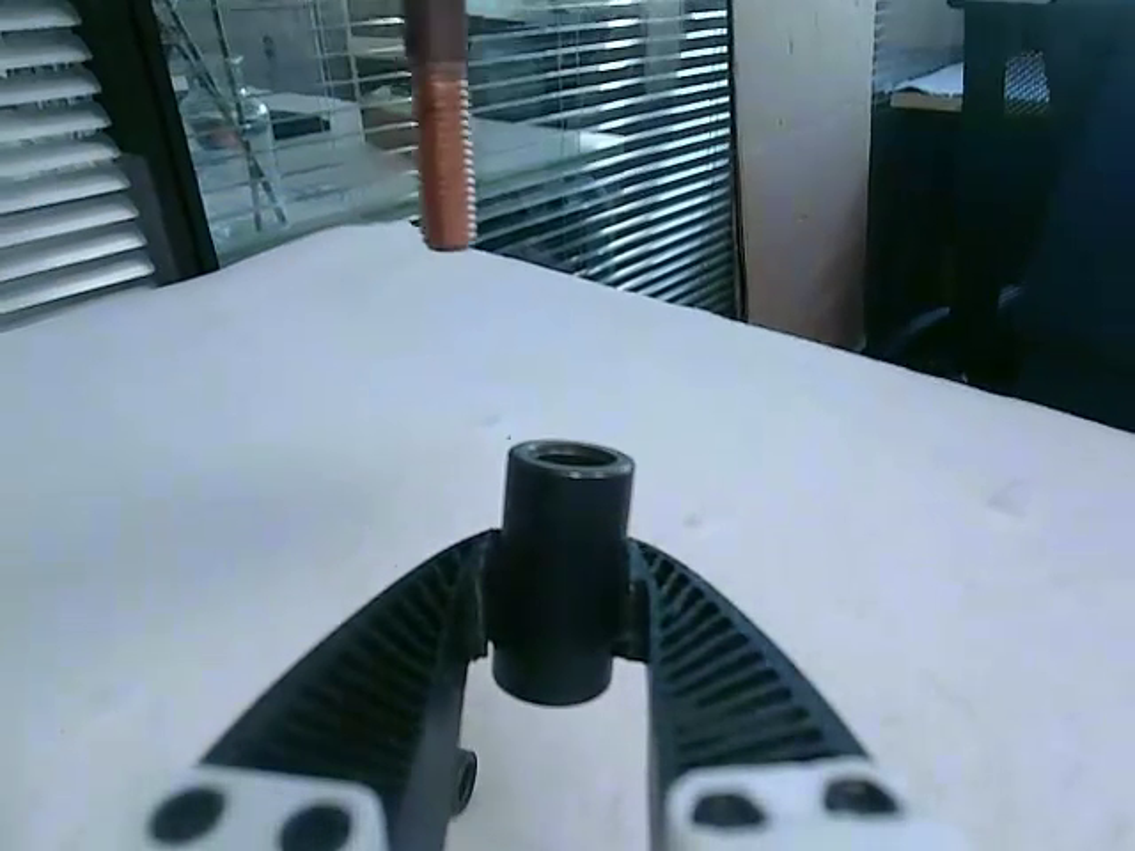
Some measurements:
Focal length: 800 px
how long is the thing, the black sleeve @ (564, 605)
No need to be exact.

Roughly 4 cm.

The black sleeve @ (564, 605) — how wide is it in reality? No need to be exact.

Just about 2 cm.

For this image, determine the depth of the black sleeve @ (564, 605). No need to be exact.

The camera is 12 cm from the black sleeve @ (564, 605).

